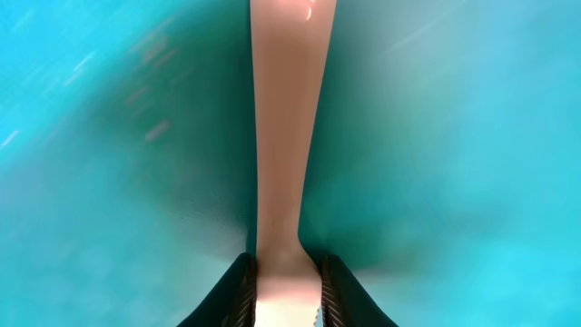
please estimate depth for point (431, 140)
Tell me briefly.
Its depth is about 8.3 cm.

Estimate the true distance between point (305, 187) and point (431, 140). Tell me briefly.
roughly 3.8 cm

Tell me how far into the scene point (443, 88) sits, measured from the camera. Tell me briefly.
Looks like 7.9 cm.

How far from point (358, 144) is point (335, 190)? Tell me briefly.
Around 1.5 cm, point to point.

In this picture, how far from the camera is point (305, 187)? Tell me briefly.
The depth is 8.7 cm.

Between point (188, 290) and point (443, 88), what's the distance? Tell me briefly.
It comes to 10.4 cm.

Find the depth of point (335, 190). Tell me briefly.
Approximately 8.7 cm.

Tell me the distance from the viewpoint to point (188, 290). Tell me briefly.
Approximately 10.4 cm.

